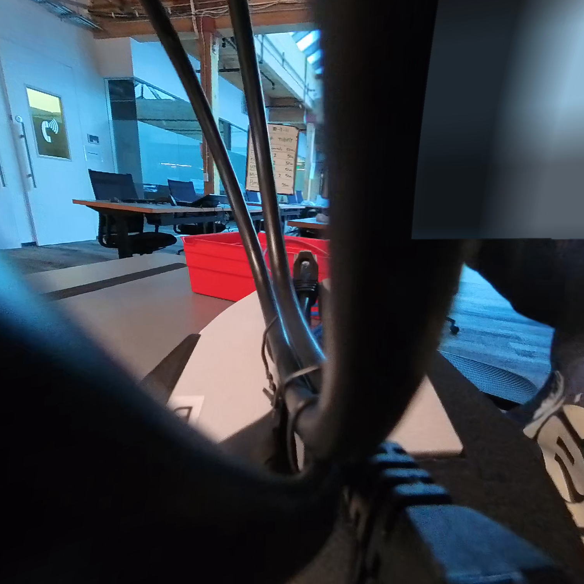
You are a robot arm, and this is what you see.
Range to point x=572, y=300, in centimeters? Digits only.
23.5
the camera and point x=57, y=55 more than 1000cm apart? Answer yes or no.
No
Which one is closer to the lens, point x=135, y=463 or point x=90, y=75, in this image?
point x=135, y=463
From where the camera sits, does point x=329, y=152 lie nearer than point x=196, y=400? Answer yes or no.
Yes
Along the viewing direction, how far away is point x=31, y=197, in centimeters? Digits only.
435.9
